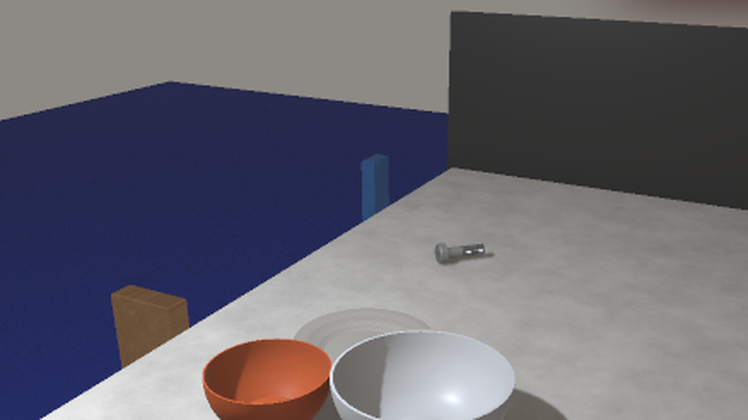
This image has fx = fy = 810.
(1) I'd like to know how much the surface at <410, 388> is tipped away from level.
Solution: 47°
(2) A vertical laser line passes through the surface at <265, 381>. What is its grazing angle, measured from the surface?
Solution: 36°
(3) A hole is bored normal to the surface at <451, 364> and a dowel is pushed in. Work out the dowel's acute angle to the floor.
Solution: 24°
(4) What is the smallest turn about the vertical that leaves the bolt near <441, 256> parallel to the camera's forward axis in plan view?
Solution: 75°
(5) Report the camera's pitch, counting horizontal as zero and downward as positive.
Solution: 19°
